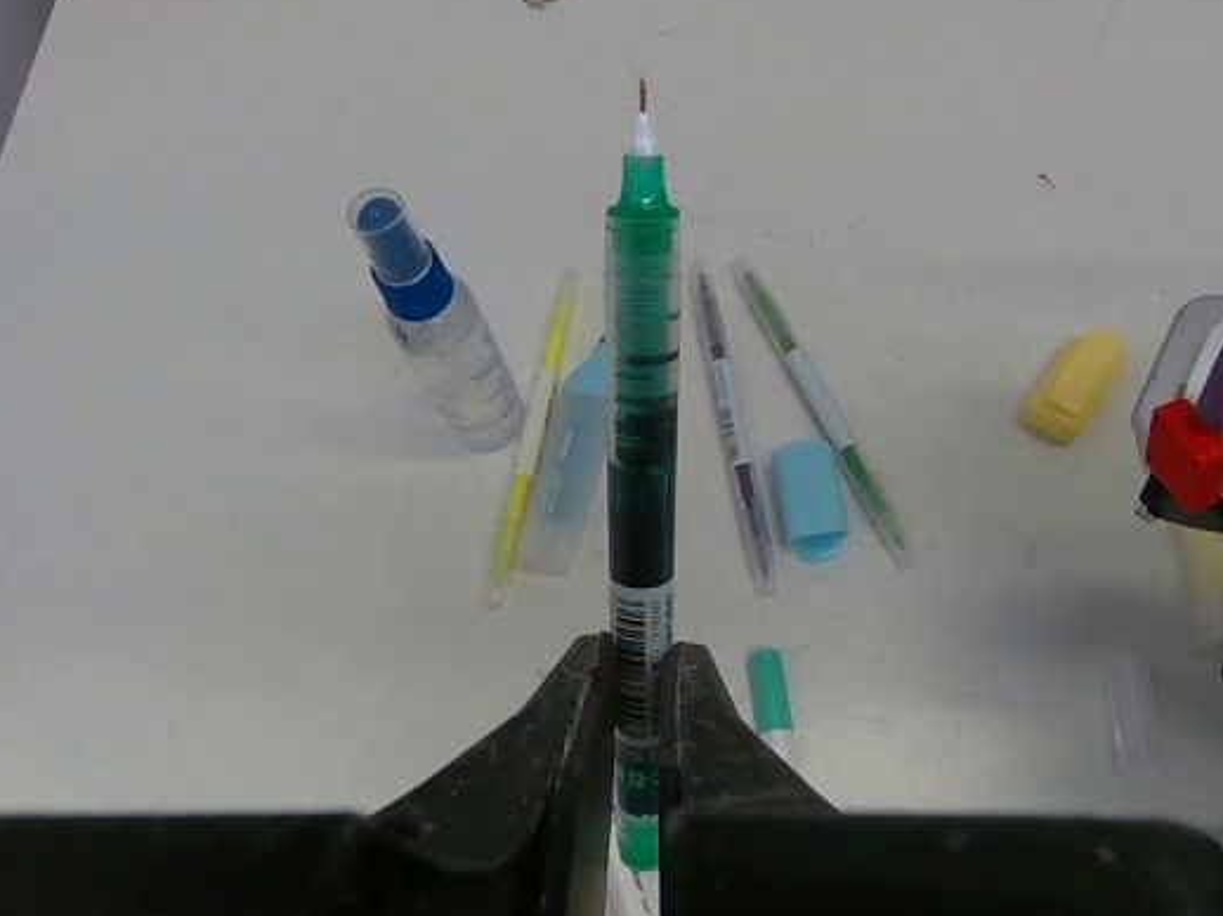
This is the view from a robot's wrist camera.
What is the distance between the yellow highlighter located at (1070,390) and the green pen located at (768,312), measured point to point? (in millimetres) 126 mm
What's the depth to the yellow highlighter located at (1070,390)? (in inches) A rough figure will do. 14 in
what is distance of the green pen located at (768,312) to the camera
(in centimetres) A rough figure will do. 39 cm
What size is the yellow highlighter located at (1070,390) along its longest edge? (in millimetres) 49 mm
